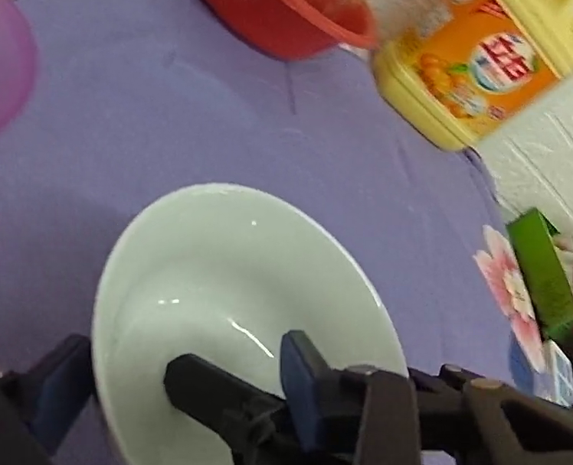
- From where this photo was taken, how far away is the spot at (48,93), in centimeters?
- Close to 24.8 centimeters.
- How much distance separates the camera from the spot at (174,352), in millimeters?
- It's about 181 millimeters away.
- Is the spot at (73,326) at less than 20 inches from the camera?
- yes
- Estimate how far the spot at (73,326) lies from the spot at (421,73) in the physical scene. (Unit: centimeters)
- Somewhere around 45.0 centimeters.
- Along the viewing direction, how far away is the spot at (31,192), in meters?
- Roughly 0.217 meters from the viewpoint.
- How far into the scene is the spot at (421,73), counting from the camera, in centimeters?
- 54.6 centimeters from the camera.
